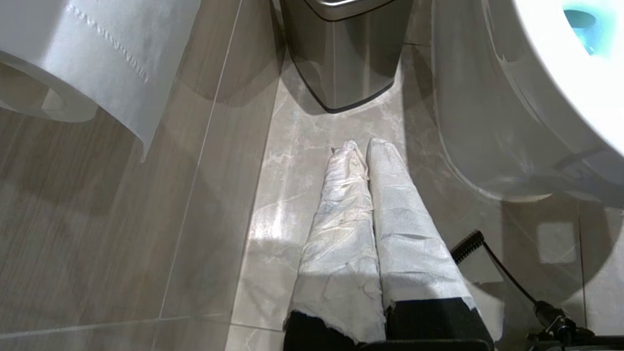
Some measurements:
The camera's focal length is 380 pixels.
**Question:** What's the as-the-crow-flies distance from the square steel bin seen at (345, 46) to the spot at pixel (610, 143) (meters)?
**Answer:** roughly 0.403 meters

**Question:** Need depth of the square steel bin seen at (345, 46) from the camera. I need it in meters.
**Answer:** roughly 0.606 meters

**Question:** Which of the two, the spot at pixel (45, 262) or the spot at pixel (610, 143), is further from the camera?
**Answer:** the spot at pixel (610, 143)

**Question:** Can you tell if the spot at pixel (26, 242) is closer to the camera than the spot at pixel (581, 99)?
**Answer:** yes

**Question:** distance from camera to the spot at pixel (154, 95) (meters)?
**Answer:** roughly 0.194 meters

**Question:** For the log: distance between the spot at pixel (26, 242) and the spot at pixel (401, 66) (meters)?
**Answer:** roughly 0.764 meters

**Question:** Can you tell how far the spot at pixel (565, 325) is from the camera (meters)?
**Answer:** roughly 0.490 meters

